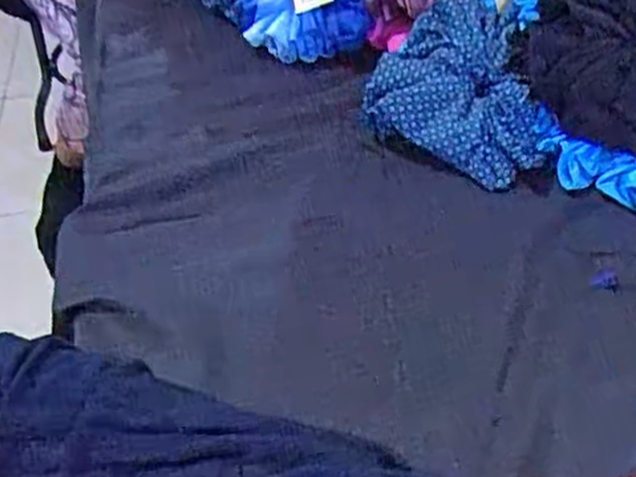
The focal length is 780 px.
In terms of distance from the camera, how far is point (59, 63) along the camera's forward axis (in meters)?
1.482

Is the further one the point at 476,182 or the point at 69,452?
the point at 476,182

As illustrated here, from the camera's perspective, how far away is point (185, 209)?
1.620 ft

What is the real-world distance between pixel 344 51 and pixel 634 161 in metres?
0.241

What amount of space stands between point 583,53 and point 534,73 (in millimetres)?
34

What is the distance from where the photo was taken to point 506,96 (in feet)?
1.663

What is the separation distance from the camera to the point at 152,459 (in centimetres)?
29.3

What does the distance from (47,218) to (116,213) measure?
1.054 m

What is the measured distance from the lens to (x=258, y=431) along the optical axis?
289mm

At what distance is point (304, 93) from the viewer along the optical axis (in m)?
0.587

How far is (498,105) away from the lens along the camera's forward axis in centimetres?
50.5

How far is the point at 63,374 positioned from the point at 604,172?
339 millimetres

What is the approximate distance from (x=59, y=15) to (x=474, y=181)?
2.857 feet

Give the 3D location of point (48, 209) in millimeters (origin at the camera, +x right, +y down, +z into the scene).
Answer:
(-494, -54, 1472)

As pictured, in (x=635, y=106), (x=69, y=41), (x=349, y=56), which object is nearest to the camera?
(x=635, y=106)

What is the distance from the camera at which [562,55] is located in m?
0.494

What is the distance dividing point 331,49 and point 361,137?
0.116 meters

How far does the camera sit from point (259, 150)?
1.755 feet

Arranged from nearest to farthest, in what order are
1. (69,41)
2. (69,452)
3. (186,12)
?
(69,452), (186,12), (69,41)

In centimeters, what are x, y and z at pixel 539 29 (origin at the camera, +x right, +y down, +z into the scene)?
(14.9, -14.0, 51.4)

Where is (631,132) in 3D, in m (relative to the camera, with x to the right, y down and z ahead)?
(0.200, -0.068, 0.484)

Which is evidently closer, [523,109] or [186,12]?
[523,109]

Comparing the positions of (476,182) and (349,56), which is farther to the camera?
(349,56)
